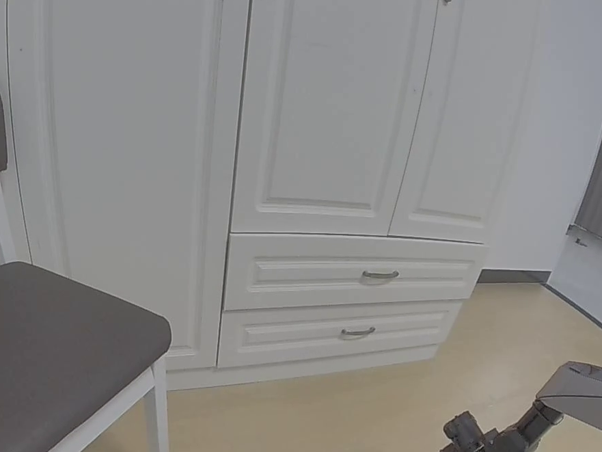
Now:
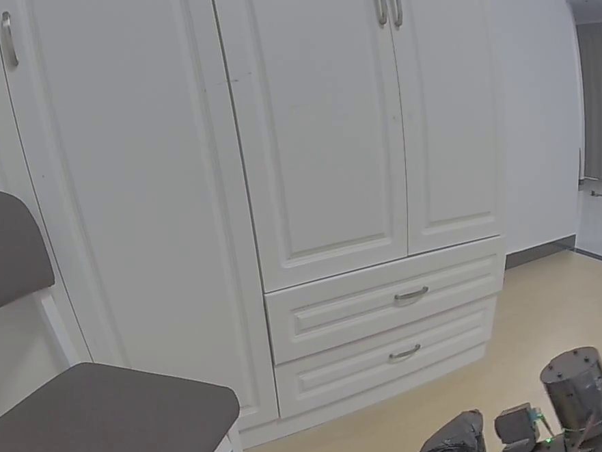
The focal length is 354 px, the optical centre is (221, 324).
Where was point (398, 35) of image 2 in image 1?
[443, 11]
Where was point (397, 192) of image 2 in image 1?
[394, 167]
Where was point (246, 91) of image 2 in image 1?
[266, 14]
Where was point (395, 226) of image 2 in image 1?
[383, 202]
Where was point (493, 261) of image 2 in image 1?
[469, 268]
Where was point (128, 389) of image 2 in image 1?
[57, 297]
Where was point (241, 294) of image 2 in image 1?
[205, 227]
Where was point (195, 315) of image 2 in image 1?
[151, 237]
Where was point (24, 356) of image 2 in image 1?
out of view
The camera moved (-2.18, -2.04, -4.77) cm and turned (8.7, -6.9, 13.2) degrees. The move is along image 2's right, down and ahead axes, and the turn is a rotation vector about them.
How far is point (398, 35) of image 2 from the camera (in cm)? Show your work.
Match in image 1: (443, 11)
Lens distortion: too large to triangulate
Estimated depth ≈ 60.5 cm
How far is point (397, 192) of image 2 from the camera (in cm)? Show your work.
Match in image 1: (394, 167)
Lens distortion: too large to triangulate
Estimated depth ≈ 75.6 cm
